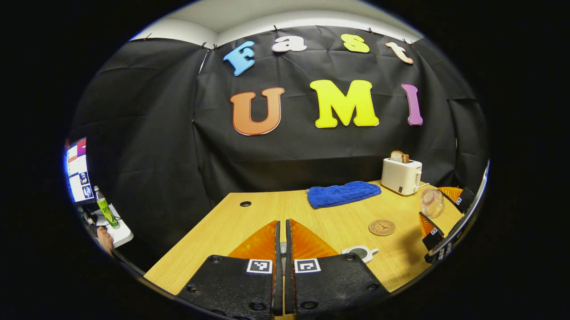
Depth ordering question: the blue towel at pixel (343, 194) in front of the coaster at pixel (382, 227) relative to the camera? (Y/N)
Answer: N.
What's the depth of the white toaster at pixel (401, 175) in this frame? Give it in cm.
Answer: 44.7
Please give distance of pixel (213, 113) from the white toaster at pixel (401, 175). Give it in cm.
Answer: 100.6
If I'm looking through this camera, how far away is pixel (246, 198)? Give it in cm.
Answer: 63.3
